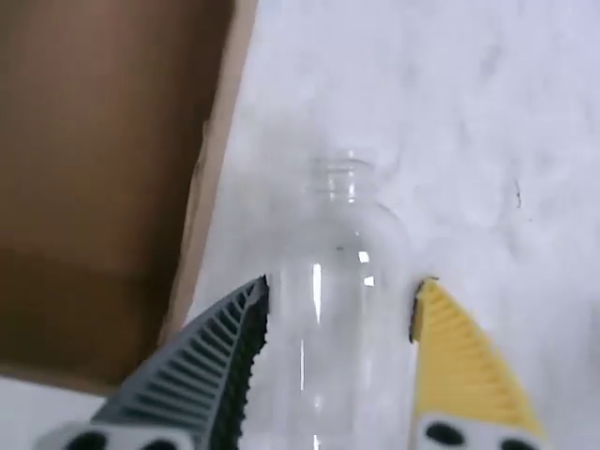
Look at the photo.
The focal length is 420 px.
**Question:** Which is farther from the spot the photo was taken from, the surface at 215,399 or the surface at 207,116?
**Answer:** the surface at 207,116

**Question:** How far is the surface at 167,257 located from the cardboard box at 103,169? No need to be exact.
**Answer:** 3 cm

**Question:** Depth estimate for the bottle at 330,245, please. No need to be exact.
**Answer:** 15 cm

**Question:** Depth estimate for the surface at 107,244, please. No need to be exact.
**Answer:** 14 cm

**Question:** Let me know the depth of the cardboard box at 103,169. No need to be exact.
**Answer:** 14 cm

